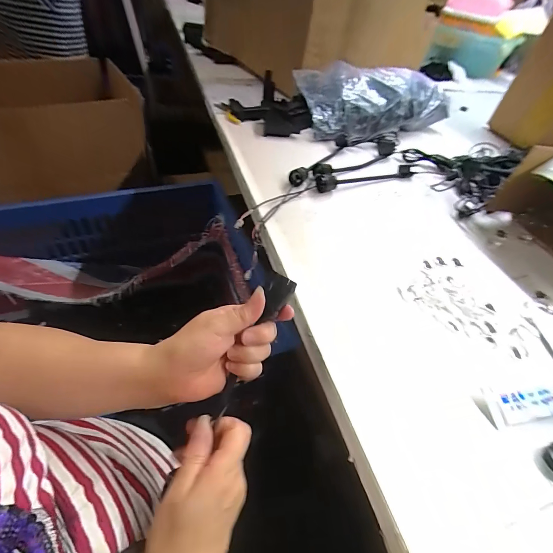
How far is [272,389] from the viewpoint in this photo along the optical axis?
2.359ft

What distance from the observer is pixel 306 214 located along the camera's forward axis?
1.588 feet

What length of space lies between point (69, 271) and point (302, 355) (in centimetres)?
75.5

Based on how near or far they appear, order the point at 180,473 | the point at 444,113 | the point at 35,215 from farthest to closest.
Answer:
1. the point at 35,215
2. the point at 444,113
3. the point at 180,473

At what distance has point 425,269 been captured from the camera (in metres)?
0.424

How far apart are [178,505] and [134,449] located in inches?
5.96

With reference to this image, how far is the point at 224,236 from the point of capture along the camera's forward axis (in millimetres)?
870

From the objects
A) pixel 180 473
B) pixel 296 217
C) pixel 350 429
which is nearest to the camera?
pixel 180 473

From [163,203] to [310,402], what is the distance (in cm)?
70.7

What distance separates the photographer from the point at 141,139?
965 mm

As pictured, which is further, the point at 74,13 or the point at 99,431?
the point at 74,13

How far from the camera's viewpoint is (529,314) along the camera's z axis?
0.386 meters

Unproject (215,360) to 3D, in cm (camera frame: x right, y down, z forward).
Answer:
(-5.3, 7.4, 27.0)

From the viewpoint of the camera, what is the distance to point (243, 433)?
0.849 feet

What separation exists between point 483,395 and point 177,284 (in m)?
1.070

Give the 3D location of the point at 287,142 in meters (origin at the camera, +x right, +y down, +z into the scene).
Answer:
(0.023, -0.297, 0.679)

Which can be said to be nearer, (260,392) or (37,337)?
(37,337)

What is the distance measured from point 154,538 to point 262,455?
53.5cm

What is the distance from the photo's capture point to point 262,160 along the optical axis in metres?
0.753

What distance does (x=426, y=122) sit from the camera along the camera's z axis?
73.7 cm

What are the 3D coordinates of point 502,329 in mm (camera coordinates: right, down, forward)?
(266, 63, 362)

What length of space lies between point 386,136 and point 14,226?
99.1cm

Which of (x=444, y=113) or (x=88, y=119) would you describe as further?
(x=88, y=119)
